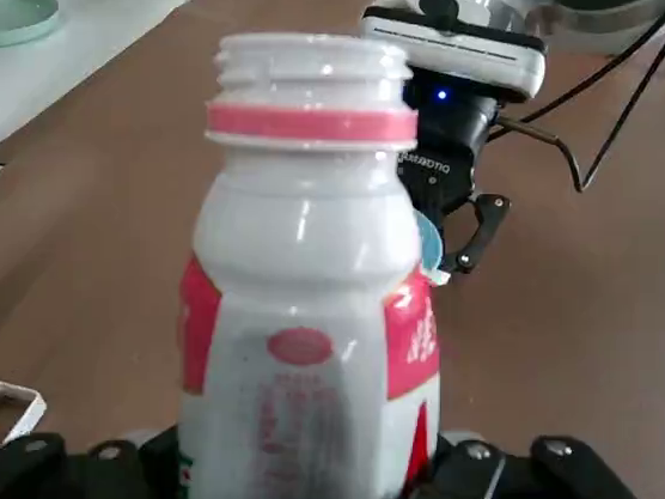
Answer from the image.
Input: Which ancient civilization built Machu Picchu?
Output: the Inca
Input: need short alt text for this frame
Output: Open white bottle in front of a robot gripper
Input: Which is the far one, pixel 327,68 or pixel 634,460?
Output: pixel 634,460
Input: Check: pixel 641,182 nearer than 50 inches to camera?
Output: yes
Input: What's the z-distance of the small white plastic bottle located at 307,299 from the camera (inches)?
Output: 3 inches
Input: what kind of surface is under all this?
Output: a plain brown surface
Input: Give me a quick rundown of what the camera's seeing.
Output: A white plastic bottle with a pink ring at the neck and red label areas fills the middle of the view, with black gripper parts along the bottom edge. Behind it is another robot gripper, mostly black with a white part on top, a small blue light and dark cables. A pale green round item is partly visible in the top left corner.
